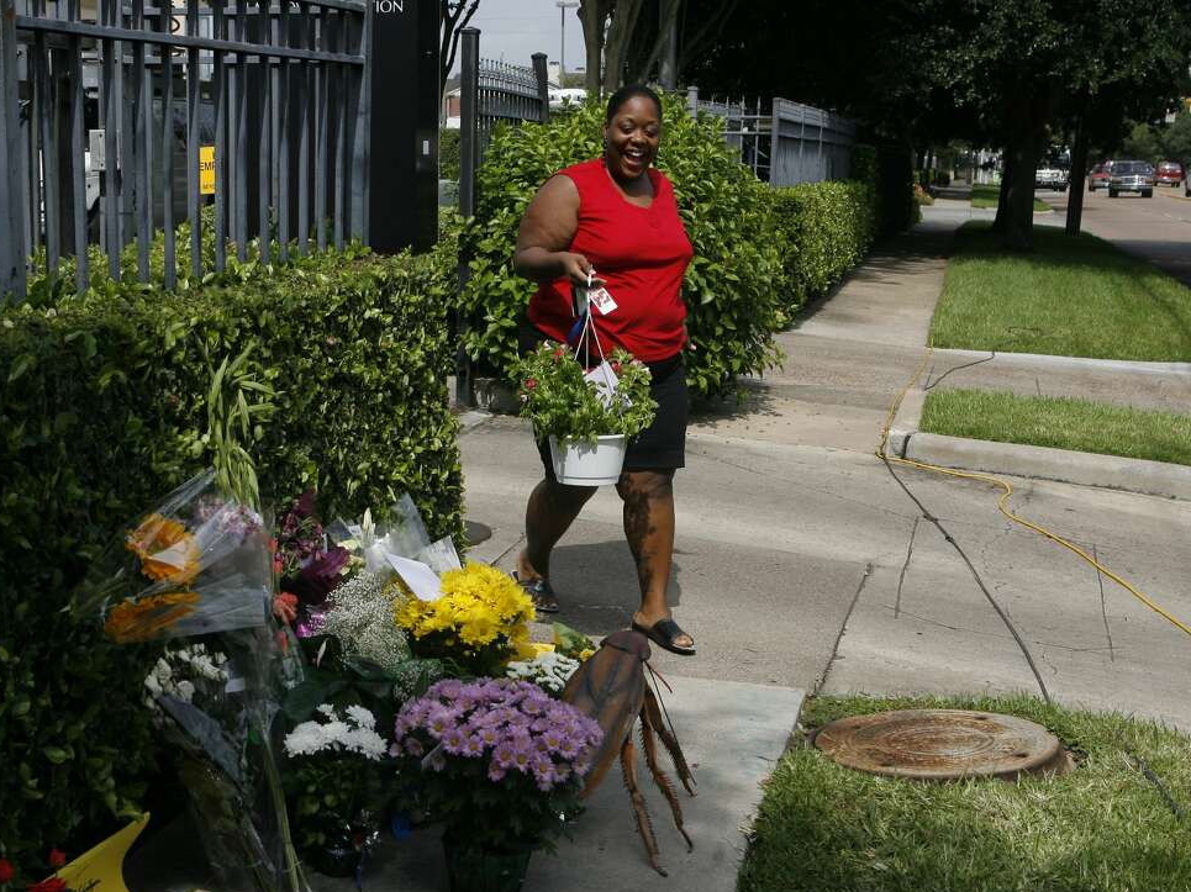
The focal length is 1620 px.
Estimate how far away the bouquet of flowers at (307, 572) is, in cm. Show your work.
Endpoints: (308, 489), (308, 633)
Actual size: about 38.3 cm
Apparent size = 633 - 489 = 144 px
Depth = focal length * actual size / apparent size = 1620 * 38.3 / 144 = 430.9 cm
